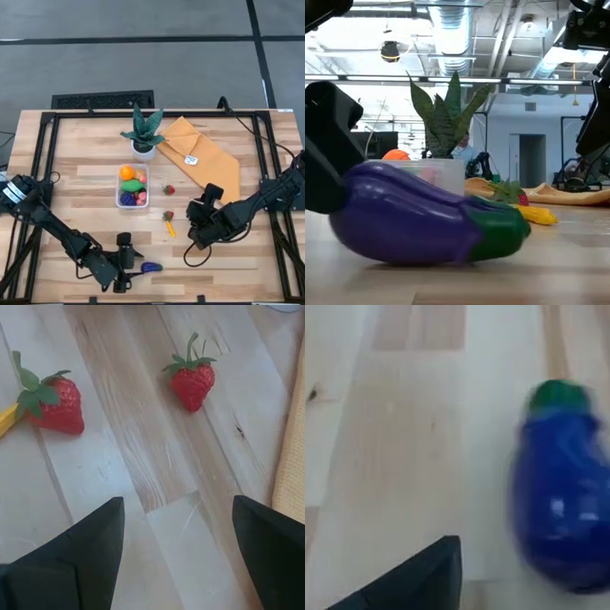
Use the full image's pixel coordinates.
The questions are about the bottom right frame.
Tell me how much more distant the point at (382, 483) is than the point at (525, 522). Answer in centimeters. Just the number.
4.1
Tell me how much more distant the point at (434, 347) is than the point at (403, 601). Answer in centimeters. Just the number.
11.8
Tell me how much more distant the point at (564, 444) is than the point at (405, 601). Answer in centimeters. Just the number.
4.4
Camera-to-point at (602, 544) range? Answer in centimeters. Just the number.
9.9
In three-dimensional space, how far apart are the point at (525, 522) and the point at (405, 601)? Answer in centimeters. Just the number.
4.6
